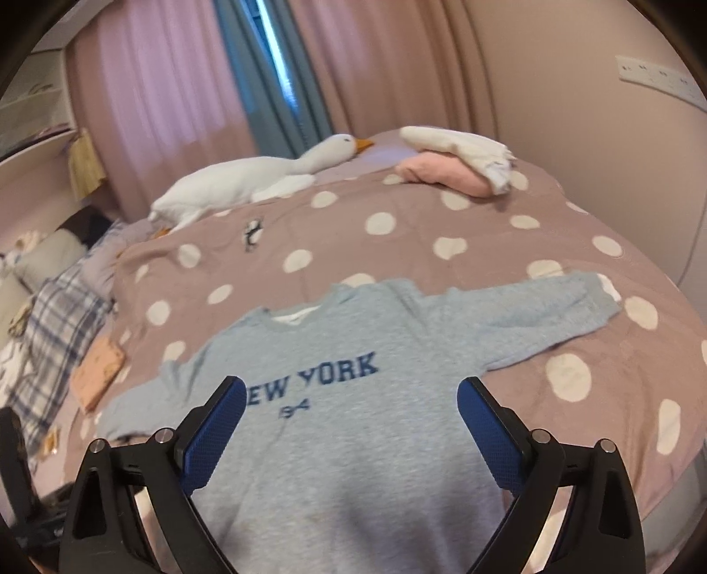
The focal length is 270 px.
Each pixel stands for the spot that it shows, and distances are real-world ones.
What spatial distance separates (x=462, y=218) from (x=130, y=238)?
49.55 inches

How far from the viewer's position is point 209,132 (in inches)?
42.82

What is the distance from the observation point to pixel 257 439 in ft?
0.937

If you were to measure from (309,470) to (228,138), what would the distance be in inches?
58.59

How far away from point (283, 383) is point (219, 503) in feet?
0.605

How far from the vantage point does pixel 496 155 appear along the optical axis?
0.490 metres

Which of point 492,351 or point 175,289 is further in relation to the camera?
point 175,289

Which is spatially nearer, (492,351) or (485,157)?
(492,351)

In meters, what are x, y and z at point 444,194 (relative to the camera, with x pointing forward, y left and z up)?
(0.583, -0.216, 0.259)

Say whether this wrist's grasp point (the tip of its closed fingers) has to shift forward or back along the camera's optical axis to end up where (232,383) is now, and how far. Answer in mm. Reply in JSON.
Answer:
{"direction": "back", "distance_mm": 33}

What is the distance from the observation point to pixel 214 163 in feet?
3.892

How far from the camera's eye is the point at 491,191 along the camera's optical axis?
0.521 m

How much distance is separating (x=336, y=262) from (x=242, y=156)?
1083 millimetres

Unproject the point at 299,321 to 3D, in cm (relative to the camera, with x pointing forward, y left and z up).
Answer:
(43.9, 8.8, -2.8)

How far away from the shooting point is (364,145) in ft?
3.379

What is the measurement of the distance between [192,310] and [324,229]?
0.366 meters

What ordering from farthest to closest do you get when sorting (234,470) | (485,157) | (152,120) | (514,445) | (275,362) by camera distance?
(152,120) → (485,157) → (275,362) → (234,470) → (514,445)

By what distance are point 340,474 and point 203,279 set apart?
0.594m

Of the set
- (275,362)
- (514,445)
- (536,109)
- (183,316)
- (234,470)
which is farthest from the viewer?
(536,109)

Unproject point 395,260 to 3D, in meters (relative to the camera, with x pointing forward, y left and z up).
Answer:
(0.493, -0.078, 0.079)

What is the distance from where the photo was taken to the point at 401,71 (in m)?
0.967

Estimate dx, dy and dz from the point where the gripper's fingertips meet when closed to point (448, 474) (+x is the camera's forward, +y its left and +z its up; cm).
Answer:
(6.9, -8.3, -11.5)

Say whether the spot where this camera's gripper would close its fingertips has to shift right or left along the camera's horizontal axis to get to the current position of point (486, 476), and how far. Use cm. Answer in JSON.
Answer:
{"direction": "right", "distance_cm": 11.5}

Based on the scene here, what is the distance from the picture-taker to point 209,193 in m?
0.707

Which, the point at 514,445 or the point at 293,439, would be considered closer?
the point at 514,445

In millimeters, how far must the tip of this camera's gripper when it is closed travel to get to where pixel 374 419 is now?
167

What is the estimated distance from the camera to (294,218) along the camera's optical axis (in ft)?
2.112
